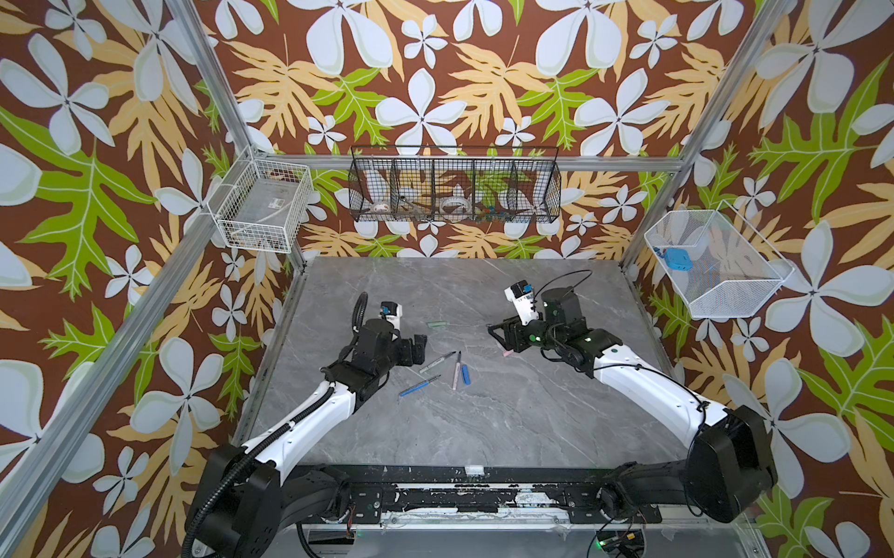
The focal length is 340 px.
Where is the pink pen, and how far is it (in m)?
(456, 381), 0.940 m
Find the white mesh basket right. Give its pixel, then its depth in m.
(714, 258), 0.849 m
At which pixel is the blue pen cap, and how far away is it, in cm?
(465, 369), 96.3 cm
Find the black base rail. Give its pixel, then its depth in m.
(380, 494), 0.767 m
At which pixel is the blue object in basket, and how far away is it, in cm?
(676, 259), 87.0 cm
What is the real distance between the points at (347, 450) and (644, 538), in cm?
68.1
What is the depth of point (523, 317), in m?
0.73
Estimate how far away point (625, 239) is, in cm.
119.5
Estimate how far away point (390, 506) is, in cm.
75.9
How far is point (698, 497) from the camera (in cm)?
45.5
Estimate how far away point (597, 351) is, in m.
0.58
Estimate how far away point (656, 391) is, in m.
0.49
